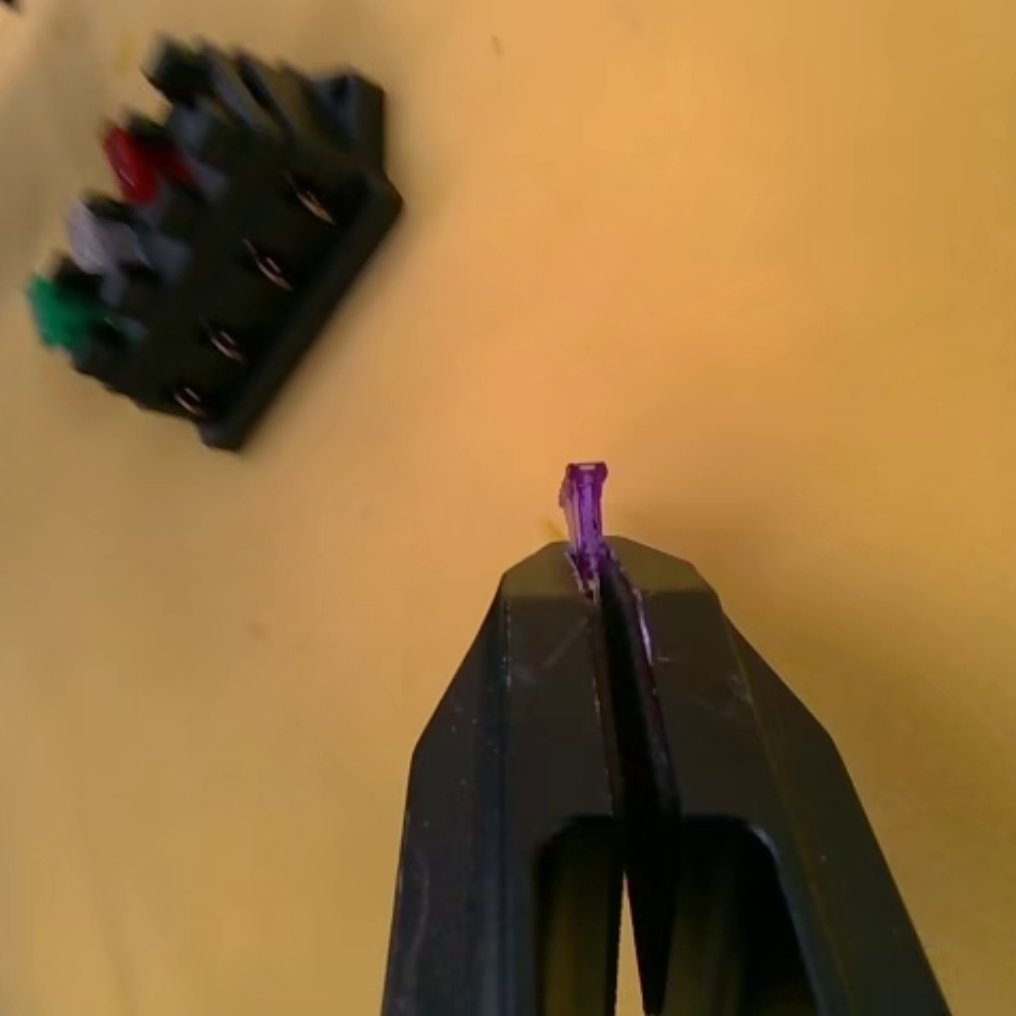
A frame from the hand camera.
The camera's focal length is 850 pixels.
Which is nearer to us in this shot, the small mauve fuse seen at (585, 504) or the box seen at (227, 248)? The small mauve fuse is nearer the lens.
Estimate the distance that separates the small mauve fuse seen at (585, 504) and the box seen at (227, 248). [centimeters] About 8.5 cm, straight-line.
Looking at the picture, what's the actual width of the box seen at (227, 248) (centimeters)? I'd say 4.9 cm.
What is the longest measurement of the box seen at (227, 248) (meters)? It's 0.071 m long.
